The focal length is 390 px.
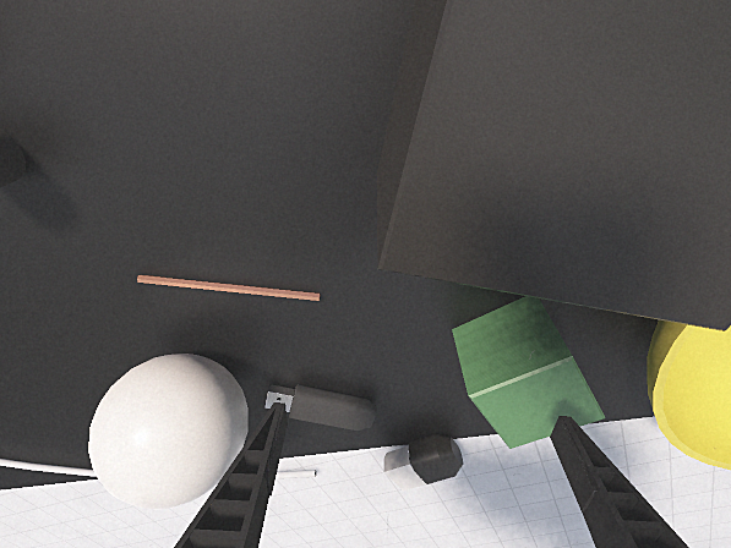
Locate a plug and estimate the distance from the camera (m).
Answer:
(424, 461), 0.191 m

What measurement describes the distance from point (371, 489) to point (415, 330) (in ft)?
0.420

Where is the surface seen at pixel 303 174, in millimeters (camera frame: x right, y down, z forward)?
(-20, -33, 128)

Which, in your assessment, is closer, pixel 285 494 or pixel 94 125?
pixel 94 125

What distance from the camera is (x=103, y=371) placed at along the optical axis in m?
0.182

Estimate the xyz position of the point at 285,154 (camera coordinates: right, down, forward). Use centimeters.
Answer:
(-2.5, -3.8, 12.5)

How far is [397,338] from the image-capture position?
6.57 inches

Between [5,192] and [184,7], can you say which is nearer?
[184,7]

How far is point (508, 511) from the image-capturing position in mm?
246

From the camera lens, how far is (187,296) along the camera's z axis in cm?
15.7

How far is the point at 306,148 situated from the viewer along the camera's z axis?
0.124 m

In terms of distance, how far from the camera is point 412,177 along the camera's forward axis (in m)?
0.068

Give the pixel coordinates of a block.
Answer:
(522, 372)

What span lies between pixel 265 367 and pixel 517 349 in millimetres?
108

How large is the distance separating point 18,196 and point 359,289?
0.124 m

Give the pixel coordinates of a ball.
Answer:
(168,431)

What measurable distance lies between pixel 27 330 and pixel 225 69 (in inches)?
5.80

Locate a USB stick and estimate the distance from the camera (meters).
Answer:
(323, 406), 0.180 meters

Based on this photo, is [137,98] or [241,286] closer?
[137,98]

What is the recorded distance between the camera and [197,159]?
0.414 ft

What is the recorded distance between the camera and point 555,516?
24.8cm
